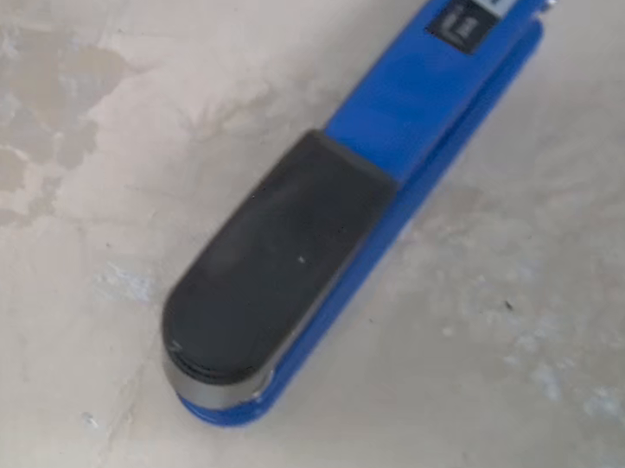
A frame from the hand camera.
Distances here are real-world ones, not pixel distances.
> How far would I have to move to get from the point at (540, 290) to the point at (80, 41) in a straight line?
7.0 in
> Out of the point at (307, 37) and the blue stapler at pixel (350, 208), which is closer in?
the blue stapler at pixel (350, 208)
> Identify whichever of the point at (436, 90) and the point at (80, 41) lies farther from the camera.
the point at (80, 41)
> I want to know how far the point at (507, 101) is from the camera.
8.6 in
